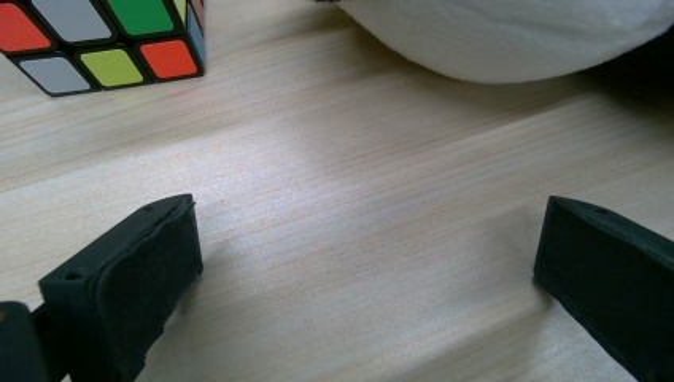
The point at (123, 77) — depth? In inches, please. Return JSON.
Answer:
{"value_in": 4.7}
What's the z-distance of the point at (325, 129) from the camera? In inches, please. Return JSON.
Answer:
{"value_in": 4.6}
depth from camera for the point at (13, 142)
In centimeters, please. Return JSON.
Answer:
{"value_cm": 11.5}
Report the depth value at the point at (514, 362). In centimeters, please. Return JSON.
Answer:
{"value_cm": 8.7}
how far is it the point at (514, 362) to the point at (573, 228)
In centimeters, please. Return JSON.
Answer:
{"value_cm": 3.8}
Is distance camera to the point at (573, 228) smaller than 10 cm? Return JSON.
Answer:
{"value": true}
